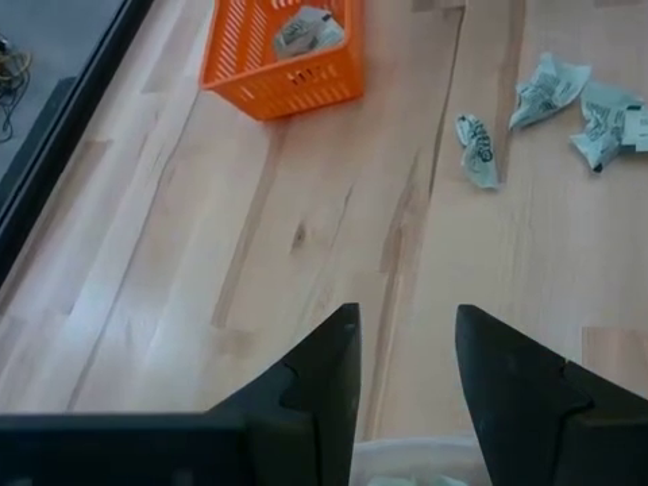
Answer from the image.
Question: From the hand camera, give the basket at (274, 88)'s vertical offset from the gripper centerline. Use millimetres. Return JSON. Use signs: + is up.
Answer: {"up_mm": 56}

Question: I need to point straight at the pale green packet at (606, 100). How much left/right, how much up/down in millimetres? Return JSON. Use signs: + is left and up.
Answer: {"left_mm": -127, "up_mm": 49}

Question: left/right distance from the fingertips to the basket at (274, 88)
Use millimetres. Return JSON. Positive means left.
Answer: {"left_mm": 77}

